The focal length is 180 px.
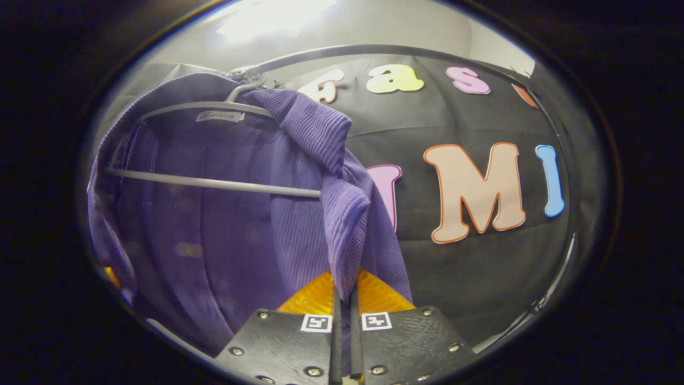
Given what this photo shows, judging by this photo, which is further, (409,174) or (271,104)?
(409,174)

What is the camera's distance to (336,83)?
0.626 m

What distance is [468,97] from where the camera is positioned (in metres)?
0.406

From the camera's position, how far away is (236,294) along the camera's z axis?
0.116m

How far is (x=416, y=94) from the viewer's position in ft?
1.571

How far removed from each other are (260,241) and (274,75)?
50.55 inches

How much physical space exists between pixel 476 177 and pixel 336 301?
47.6cm

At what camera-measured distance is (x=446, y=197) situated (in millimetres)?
390

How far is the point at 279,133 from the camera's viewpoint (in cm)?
16.0

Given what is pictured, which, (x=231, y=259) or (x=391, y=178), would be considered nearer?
(x=231, y=259)

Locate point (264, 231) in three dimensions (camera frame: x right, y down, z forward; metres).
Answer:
(-0.074, 0.037, 0.144)

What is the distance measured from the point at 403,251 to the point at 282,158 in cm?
40.3

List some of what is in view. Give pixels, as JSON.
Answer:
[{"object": "pale hanger", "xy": [213, 182]}]

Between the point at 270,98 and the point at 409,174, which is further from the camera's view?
the point at 409,174

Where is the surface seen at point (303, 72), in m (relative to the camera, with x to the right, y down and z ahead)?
(-0.250, -0.872, 0.769)

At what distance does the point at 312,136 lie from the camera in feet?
0.387

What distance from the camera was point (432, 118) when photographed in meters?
0.440

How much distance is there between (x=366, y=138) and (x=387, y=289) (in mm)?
500
